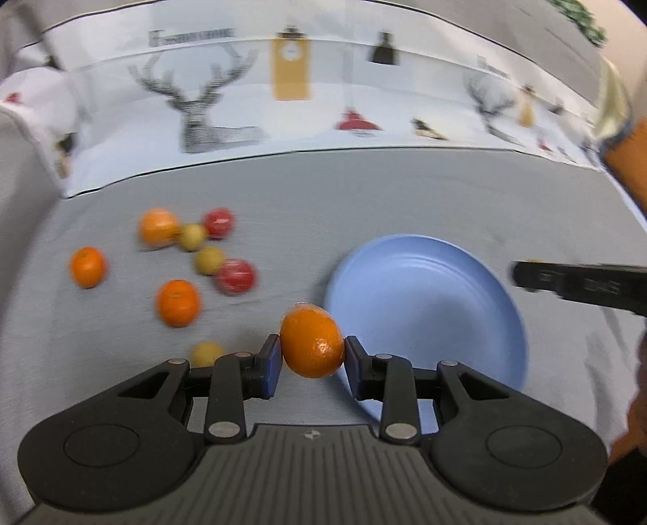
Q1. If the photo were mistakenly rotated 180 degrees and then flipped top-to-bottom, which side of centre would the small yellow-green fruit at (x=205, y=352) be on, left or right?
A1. right

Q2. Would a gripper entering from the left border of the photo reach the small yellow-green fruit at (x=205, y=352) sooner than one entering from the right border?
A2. yes

